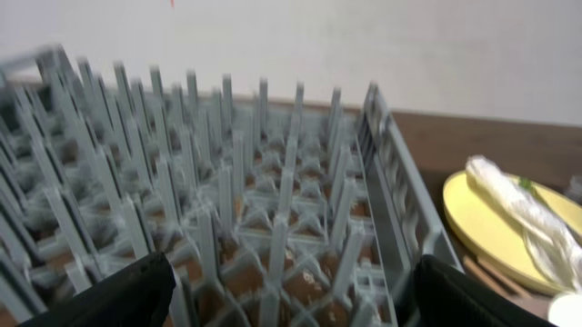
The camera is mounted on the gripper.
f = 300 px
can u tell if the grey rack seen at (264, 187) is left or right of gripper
Left
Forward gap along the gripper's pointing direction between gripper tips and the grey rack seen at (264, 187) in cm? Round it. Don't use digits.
Twenty-three centimetres
